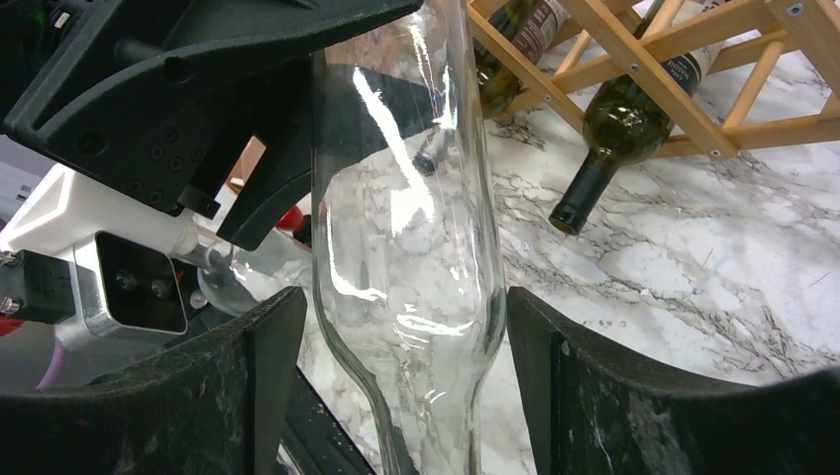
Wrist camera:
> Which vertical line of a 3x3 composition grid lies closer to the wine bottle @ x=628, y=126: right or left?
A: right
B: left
A
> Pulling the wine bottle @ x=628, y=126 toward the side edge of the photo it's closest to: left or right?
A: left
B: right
B
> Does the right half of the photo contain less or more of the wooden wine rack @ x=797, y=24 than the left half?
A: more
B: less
A
